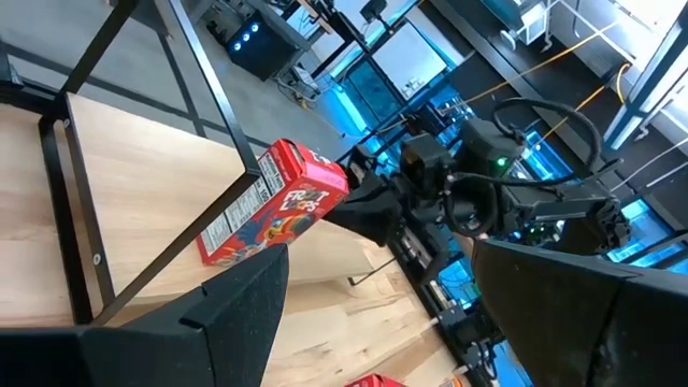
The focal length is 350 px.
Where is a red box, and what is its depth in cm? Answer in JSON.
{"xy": [299, 189], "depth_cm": 26.2}
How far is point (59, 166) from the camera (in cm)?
28.0
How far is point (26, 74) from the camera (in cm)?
28.4
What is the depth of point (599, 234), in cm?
47.9
